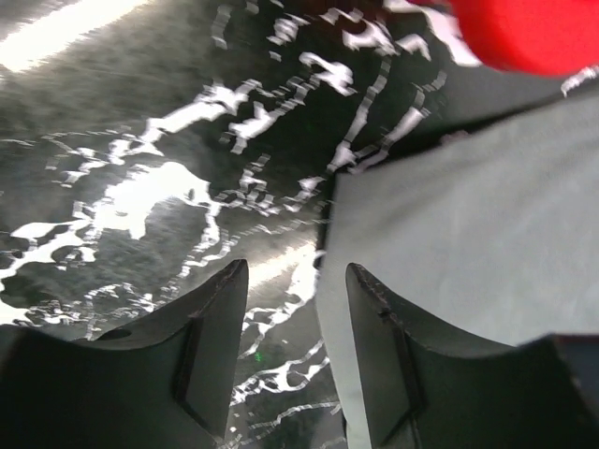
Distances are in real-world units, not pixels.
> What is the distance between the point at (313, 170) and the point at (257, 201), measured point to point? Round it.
About 0.03 metres
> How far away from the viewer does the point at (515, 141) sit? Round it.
About 0.18 metres
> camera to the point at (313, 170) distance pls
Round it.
About 0.17 metres
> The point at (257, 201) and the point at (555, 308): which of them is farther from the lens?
The point at (555, 308)
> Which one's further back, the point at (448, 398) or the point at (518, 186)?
The point at (518, 186)
